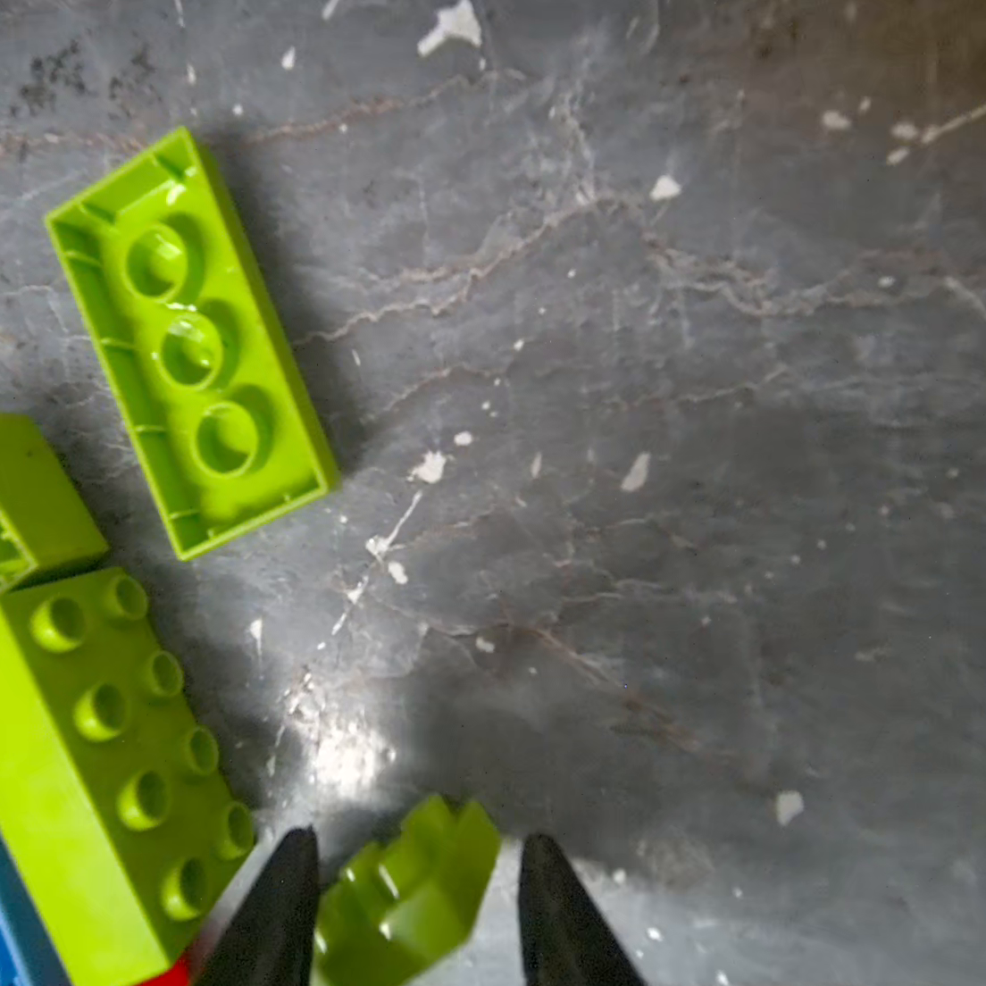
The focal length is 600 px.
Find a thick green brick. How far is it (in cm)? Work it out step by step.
Location: (83, 779)
Opposite edges: (14, 591), (185, 946)
Apparent size = √((185 - 14)² + (946 - 591)²) = 394 px
True size ≈ 6.2 cm
Depth = focal length × true size / apparent size = 600 × 6.2 / 394 = 9.4 cm
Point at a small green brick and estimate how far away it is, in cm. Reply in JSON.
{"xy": [406, 908], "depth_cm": 9.4}
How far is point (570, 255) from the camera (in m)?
0.11
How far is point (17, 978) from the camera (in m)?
0.12
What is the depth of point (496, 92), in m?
0.11
